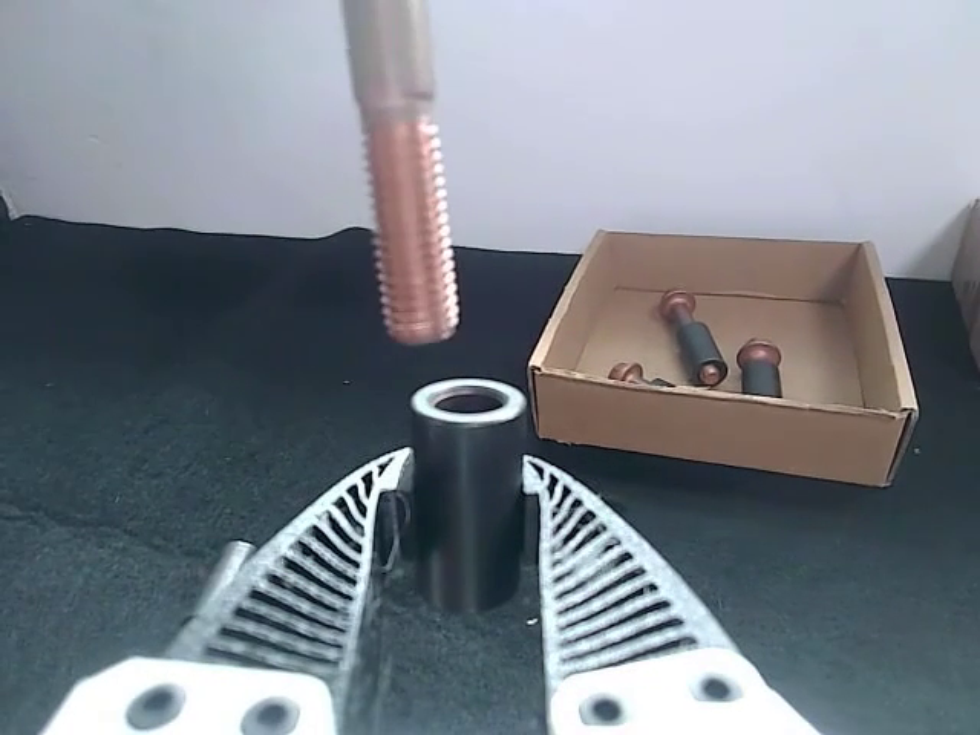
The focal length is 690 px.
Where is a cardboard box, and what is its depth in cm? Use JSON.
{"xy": [705, 420], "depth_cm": 28.7}
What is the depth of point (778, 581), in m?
0.254
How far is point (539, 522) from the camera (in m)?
0.118
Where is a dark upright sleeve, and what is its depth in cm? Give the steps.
Pixel: (467, 504)
Endpoints: (469, 380), (469, 611)
Size in the image = 611 - 380 = 231 px
True size ~ 4.1 cm
Depth = focal length * true size / size in the image = 690 * 4.1 / 231 = 12.2 cm
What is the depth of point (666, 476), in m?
0.305
